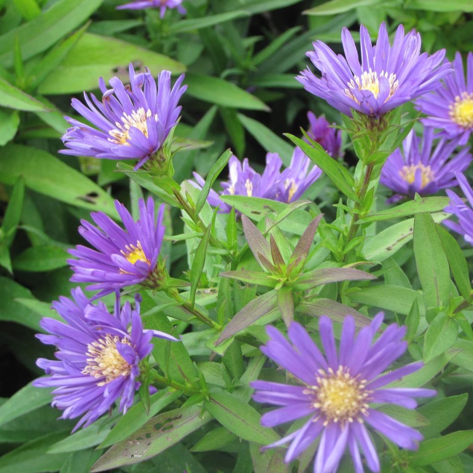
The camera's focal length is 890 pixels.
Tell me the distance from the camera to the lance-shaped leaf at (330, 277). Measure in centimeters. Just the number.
22.2
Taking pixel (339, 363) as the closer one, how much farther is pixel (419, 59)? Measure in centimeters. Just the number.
3.1
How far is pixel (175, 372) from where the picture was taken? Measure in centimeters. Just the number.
24.2
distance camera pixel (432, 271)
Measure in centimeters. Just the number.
24.1
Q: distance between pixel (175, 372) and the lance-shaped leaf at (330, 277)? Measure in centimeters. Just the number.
5.2
